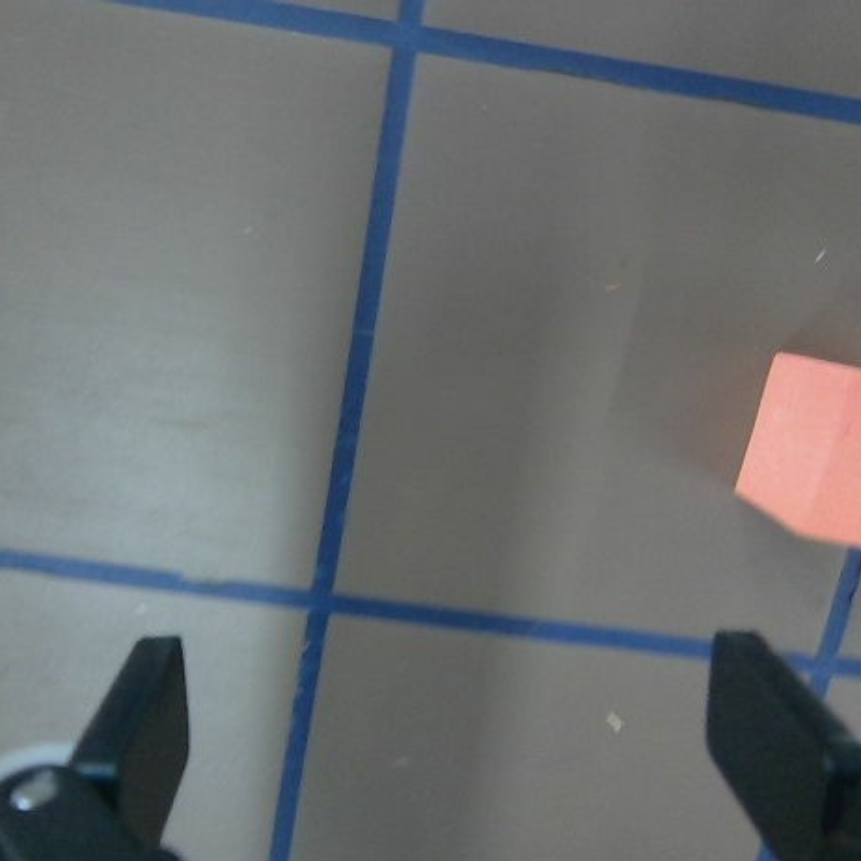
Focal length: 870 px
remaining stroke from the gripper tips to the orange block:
17 cm
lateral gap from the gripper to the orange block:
16 cm right
